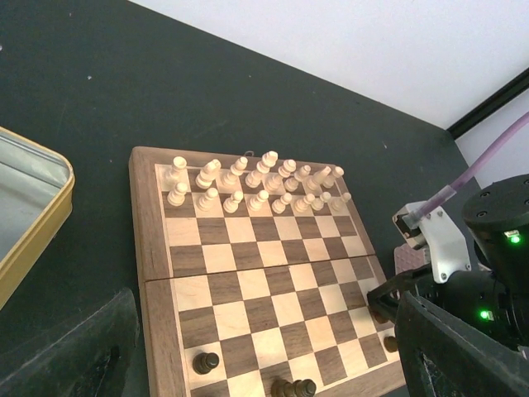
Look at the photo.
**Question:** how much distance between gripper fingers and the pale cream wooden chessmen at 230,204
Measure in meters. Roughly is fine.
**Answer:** ~0.25 m

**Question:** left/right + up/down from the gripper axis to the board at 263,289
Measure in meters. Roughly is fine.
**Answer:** left: 0.01 m; down: 0.14 m

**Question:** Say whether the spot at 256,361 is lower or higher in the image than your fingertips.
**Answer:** lower

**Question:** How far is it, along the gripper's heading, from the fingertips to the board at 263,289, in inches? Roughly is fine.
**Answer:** ~7 in

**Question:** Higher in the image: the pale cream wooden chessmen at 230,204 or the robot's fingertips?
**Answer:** the pale cream wooden chessmen at 230,204

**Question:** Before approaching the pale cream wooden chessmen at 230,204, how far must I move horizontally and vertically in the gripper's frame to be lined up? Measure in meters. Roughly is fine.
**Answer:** left: 0.04 m; down: 0.08 m

